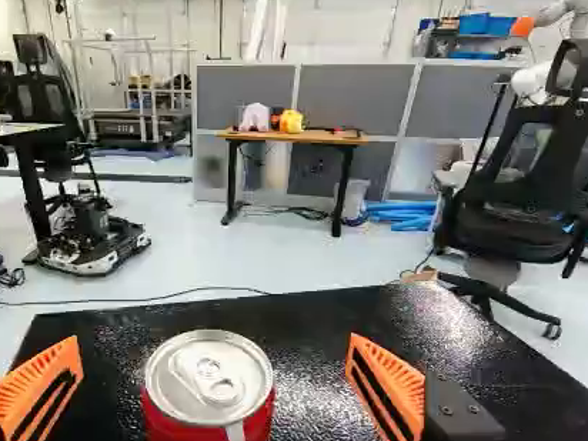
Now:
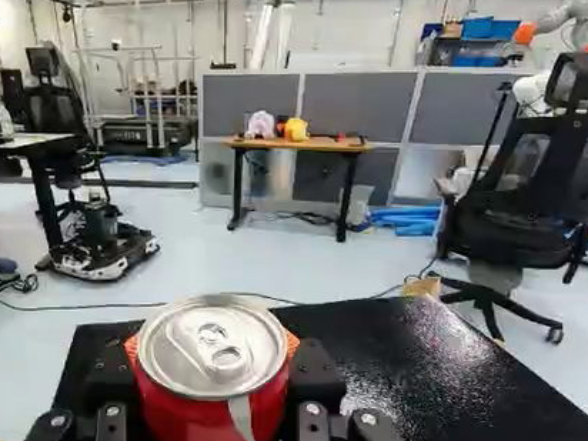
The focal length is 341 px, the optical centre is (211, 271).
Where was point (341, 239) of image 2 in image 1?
[337, 233]
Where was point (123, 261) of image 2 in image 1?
[113, 255]
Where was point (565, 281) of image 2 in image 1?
[564, 276]
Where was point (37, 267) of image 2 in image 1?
[25, 261]
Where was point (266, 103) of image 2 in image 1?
[260, 96]
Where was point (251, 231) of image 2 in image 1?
[246, 226]
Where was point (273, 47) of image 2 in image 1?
[268, 40]
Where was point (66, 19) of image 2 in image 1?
[59, 10]
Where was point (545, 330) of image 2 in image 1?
[543, 326]
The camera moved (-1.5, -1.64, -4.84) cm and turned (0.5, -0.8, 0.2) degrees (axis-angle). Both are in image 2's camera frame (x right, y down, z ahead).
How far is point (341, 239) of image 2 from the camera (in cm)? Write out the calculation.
Match in image 1: (337, 233)
Lens distortion: small
Corrected for the turn = (337, 233) rotated by (-0.5, 0.8, -0.2) degrees = (342, 235)
Parallax in y = 235 − 239 = -4 px, too small to triangulate
Depth ≈ 263.2 cm
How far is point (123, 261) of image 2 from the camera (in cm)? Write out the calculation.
Match in image 1: (113, 255)
Lens distortion: small
Corrected for the turn = (113, 255) rotated by (-0.5, 0.8, -0.2) degrees = (118, 258)
Parallax in x = 118 − 123 = -5 px, too small to triangulate
Depth ≈ 209.7 cm
